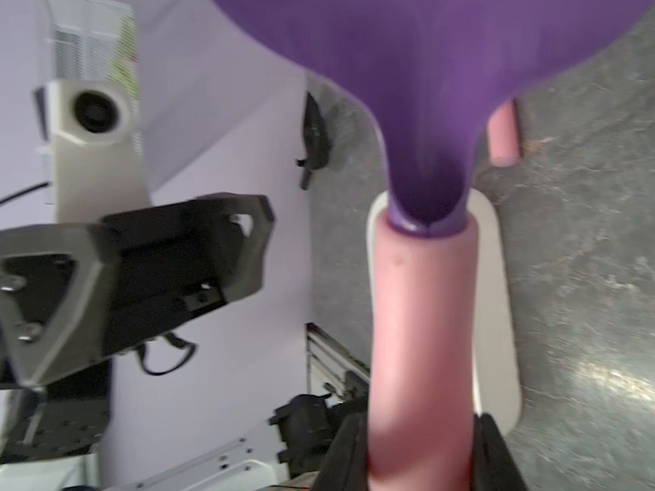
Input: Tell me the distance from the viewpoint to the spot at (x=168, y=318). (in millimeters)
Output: About 236 mm.
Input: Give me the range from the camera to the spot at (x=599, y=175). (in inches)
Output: About 9.5 in.
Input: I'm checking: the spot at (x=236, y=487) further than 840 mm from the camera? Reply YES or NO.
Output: NO.
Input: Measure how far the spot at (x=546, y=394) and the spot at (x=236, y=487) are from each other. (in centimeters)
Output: About 38.0 cm.
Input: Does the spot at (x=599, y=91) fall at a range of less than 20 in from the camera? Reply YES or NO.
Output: YES.
